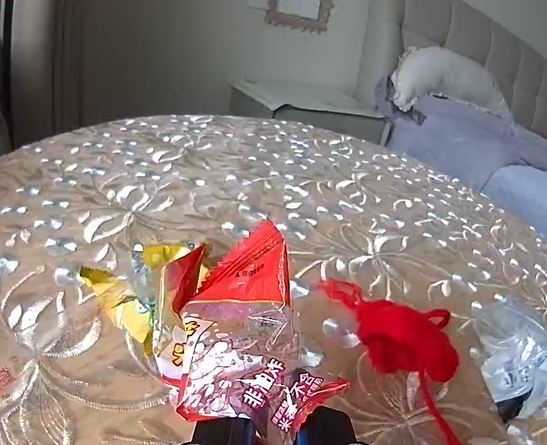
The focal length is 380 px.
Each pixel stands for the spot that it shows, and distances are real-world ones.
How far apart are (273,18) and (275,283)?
1.442 meters

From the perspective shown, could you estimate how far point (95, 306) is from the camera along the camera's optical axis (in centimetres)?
20.5

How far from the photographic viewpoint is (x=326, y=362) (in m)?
0.203

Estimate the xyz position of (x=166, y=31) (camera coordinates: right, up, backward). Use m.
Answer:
(-0.363, 0.680, -1.188)

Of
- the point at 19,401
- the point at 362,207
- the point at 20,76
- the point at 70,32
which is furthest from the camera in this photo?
the point at 70,32

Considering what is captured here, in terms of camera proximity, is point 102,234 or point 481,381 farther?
point 102,234

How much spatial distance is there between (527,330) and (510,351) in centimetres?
1.7

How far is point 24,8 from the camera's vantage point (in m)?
0.580

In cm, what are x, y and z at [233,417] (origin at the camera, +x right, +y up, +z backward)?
(-1.0, -4.7, -8.5)

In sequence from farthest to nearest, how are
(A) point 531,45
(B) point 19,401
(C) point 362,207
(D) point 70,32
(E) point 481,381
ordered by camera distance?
(A) point 531,45, (D) point 70,32, (C) point 362,207, (E) point 481,381, (B) point 19,401

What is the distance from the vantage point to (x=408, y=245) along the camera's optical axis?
0.337 meters

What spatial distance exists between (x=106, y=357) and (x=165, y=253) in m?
0.063

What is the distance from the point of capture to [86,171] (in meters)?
0.352

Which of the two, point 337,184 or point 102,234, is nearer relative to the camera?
point 102,234

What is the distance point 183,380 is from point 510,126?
182.2 cm

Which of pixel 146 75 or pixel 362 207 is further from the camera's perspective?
pixel 146 75

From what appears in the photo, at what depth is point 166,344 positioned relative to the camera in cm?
11.0

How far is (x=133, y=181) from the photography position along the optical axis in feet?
1.124

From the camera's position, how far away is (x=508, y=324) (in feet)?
0.638

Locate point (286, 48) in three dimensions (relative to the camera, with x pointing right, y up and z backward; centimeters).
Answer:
(5.0, 68.9, -140.9)

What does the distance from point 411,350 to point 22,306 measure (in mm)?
219

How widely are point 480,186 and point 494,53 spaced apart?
1188 mm

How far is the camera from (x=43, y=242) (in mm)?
244
